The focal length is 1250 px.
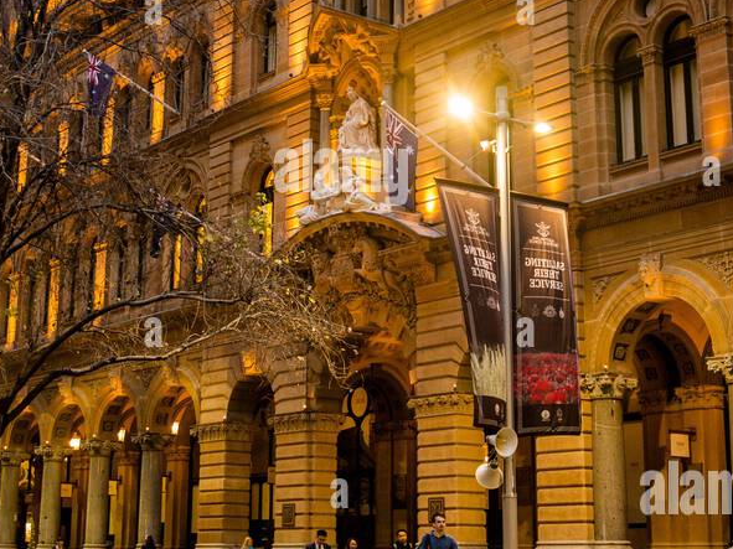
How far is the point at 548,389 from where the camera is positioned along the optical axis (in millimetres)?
20961

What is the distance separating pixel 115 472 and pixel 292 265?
1754 cm

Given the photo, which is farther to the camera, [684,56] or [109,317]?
[109,317]

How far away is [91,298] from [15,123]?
5114 mm

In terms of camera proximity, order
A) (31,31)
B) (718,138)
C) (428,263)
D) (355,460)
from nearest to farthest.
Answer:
(31,31) < (718,138) < (428,263) < (355,460)

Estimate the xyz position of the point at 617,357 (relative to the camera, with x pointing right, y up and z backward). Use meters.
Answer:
(5.41, -1.79, -27.28)

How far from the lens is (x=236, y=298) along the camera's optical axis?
783 inches

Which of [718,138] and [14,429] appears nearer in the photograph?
[718,138]

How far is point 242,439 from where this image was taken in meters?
36.4

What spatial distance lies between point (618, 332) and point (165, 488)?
74.9 feet

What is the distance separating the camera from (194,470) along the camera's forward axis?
44.9 meters

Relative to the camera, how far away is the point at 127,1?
21.0 meters

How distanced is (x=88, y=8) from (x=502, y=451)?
10.4m

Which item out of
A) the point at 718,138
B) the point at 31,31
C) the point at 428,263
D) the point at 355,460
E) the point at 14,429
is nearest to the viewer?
the point at 31,31

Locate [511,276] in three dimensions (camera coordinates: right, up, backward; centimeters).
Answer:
(245, -4, -2119)

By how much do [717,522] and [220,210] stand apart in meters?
17.2

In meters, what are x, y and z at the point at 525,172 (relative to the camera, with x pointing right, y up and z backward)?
(3.68, 2.36, -29.05)

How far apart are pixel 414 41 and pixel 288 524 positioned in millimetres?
13246

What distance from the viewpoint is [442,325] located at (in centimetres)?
3009

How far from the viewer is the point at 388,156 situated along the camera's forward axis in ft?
99.0

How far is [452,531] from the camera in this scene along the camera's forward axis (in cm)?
2874

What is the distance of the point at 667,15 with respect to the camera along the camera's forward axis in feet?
88.8

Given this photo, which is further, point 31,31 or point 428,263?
point 428,263
